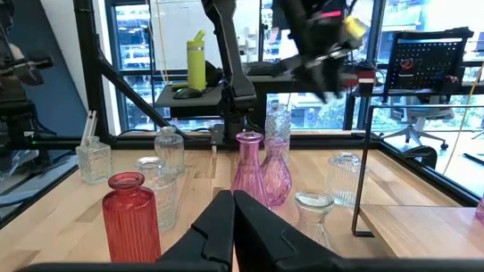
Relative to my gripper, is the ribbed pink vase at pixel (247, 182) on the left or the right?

Right

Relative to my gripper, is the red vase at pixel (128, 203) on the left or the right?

Left

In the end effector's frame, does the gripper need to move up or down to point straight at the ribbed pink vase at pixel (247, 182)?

Down

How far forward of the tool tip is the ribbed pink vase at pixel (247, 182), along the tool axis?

Roughly 25.0 centimetres

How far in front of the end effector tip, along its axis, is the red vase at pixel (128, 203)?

Roughly 14.3 centimetres

